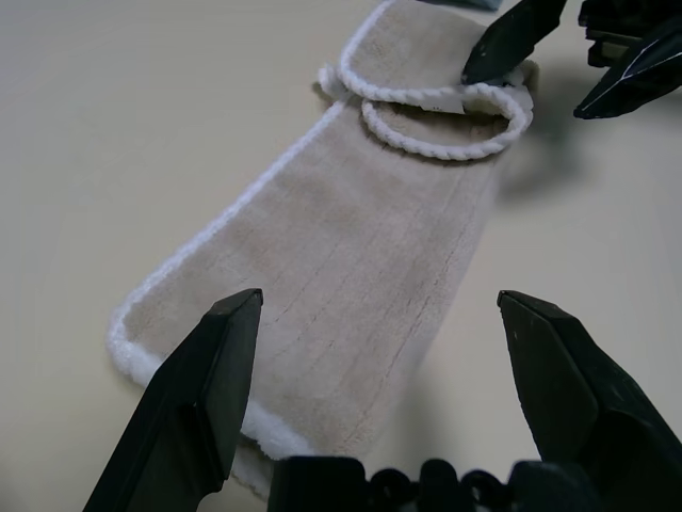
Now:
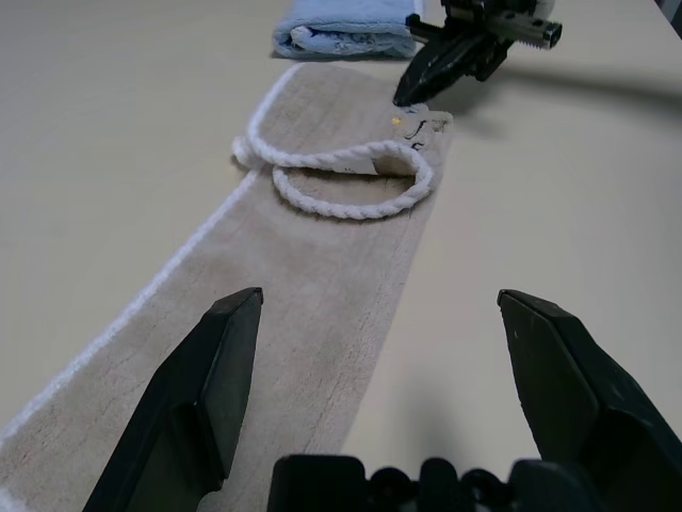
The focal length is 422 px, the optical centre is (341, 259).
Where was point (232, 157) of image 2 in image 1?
[315, 85]
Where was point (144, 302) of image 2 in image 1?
[242, 208]
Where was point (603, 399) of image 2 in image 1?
on the gripper
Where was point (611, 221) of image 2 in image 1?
out of view
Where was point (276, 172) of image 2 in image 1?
[365, 105]
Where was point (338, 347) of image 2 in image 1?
[423, 273]
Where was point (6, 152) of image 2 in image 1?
[96, 47]
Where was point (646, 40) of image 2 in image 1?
out of view
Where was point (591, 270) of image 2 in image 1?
[661, 242]
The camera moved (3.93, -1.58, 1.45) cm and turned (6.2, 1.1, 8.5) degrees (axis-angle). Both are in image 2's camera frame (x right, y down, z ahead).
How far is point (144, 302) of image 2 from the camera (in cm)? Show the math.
Same point in image 1: (242, 208)
Lens distortion: small
Without the rotation = (242, 208) rotated by (-6.2, -1.1, -8.5) degrees = (231, 269)
Shift in x = 231 − 144 = 87 px
Pixels from centre = 231 − 341 = -110 px
Depth = (focal length × move right − pixels from centre × move ahead) / shift = (422 × 3.93 − (-110) × 1.45) / 87 = (1658.46 − (-159.5)) / 87 = 1817.96 / 87 = 20.9 cm
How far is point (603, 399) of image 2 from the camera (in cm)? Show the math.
Same point in image 1: it moves with the camera, so can't triangulate
Depth ≈ 7.2 cm
